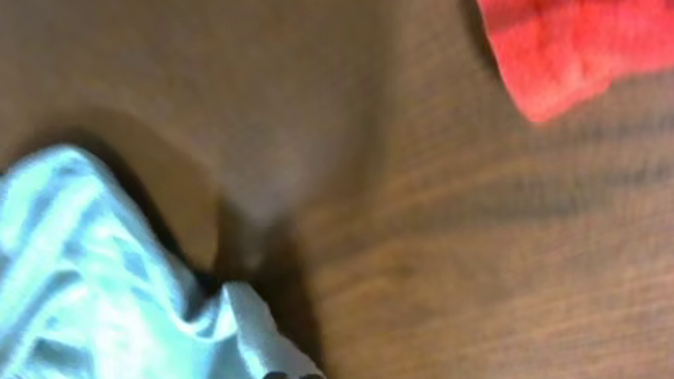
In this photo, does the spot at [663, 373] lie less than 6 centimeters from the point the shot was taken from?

no

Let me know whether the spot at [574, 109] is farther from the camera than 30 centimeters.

no

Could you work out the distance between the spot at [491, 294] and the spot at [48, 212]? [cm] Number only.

15.7

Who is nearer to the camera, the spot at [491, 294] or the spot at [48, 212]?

spot at [491, 294]

